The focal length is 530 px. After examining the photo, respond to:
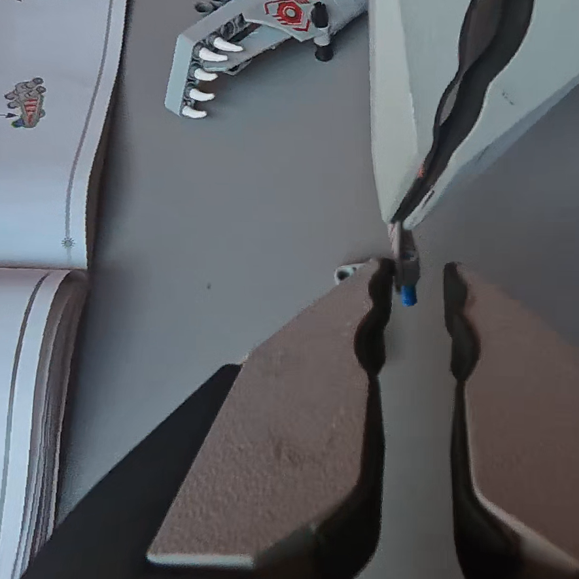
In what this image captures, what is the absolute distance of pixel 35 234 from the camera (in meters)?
0.216

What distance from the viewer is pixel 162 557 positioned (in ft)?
0.226

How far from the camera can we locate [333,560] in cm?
7.0

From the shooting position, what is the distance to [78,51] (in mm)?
253

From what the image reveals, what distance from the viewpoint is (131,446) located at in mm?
193

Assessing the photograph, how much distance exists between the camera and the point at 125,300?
212 mm

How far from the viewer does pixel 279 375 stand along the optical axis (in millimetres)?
95

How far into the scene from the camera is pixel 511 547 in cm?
6.1

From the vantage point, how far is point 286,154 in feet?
0.753
